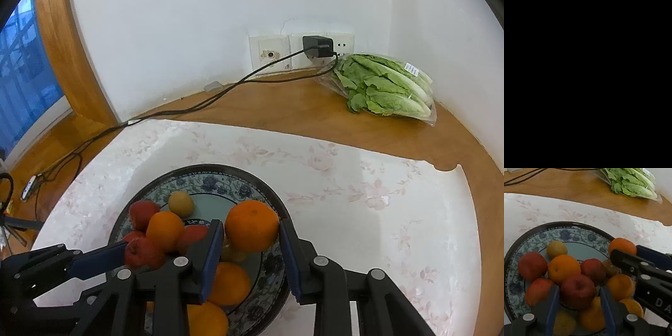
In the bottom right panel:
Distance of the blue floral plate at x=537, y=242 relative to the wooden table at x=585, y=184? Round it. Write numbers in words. Twenty-five centimetres.
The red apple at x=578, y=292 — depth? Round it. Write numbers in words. Eleven centimetres.
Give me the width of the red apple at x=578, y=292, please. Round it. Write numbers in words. Three centimetres.
